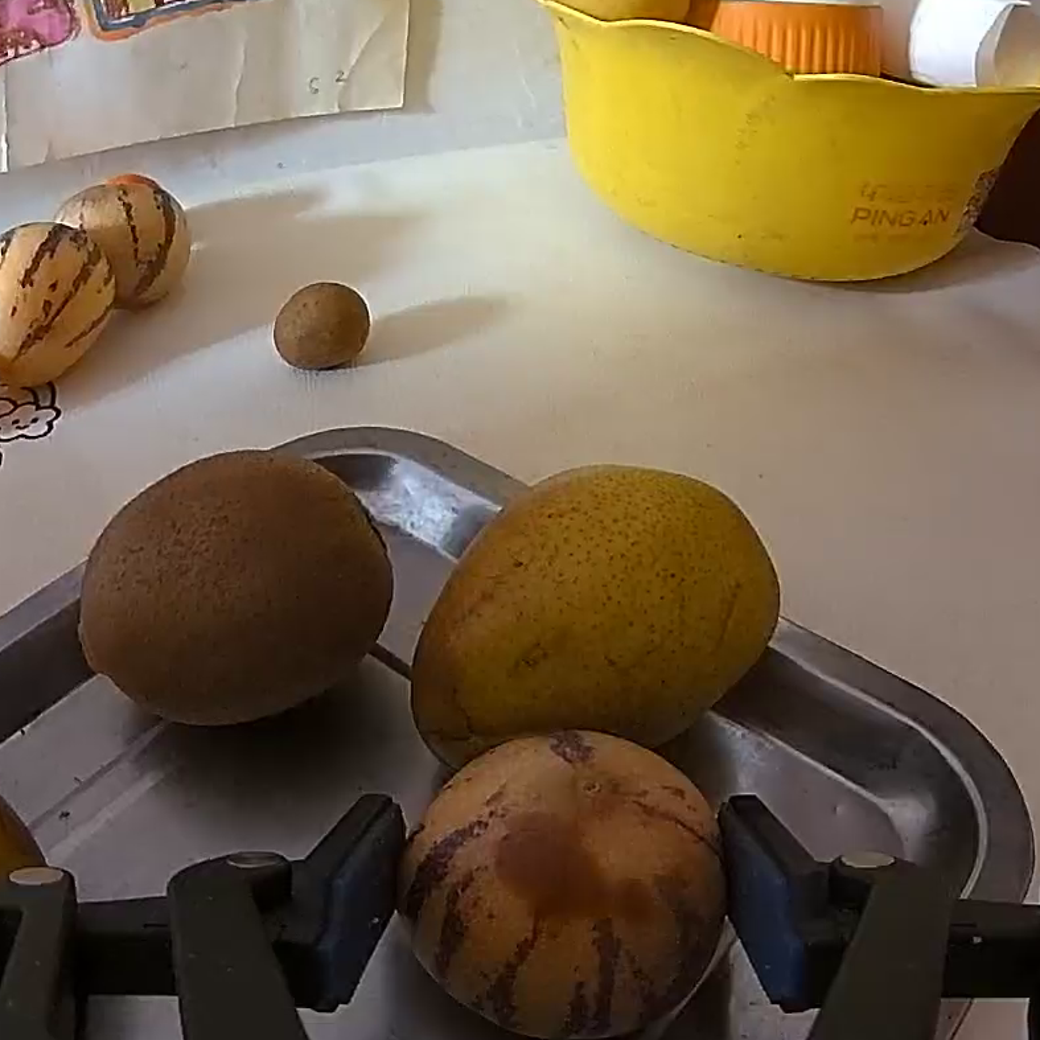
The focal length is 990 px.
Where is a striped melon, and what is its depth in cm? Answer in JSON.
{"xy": [563, 882], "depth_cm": 12.0}
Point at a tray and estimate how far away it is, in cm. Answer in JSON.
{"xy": [973, 796], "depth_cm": 17.3}
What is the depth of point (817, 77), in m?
0.256
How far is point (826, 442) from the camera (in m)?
0.284
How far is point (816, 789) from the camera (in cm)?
19.1
